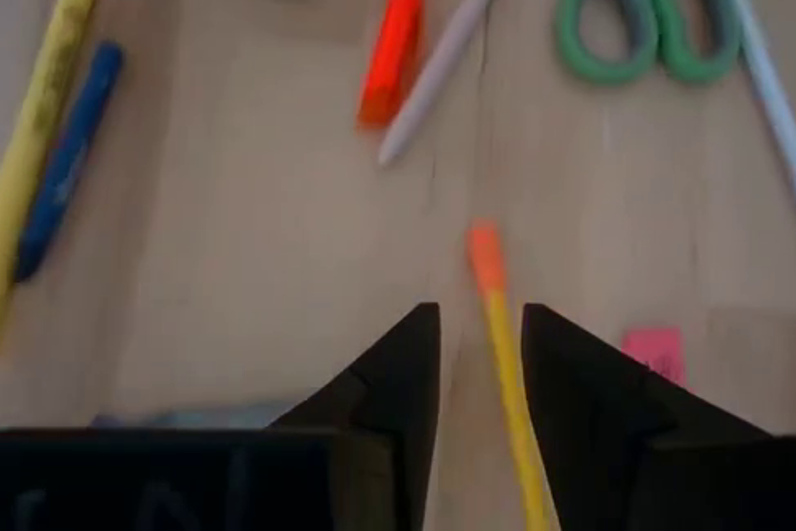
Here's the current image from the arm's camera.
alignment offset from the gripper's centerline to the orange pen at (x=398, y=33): left by 1.0in / up by 2.4in
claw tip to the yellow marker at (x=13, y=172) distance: 6.7in
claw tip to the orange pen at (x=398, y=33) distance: 5.2in
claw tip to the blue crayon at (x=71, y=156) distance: 6.4in
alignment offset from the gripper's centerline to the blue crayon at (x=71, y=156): left by 5.4in / up by 0.9in
